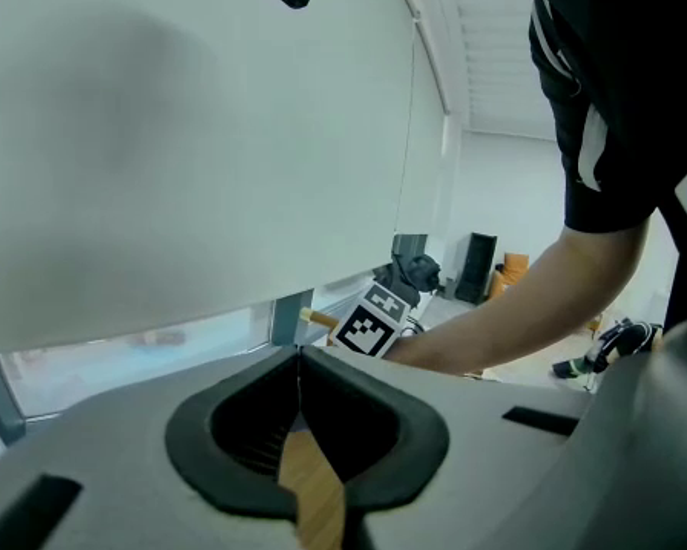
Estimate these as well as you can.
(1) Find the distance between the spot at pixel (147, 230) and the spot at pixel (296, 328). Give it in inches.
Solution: My estimate is 26.3 inches.
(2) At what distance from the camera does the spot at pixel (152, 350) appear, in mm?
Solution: Around 679 millimetres.
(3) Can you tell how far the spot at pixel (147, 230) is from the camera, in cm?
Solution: Around 29.3 centimetres.
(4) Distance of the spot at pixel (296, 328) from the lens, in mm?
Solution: About 885 millimetres from the camera.
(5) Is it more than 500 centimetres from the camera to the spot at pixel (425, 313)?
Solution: no
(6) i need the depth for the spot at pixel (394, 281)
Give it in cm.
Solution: That's 165.4 centimetres.
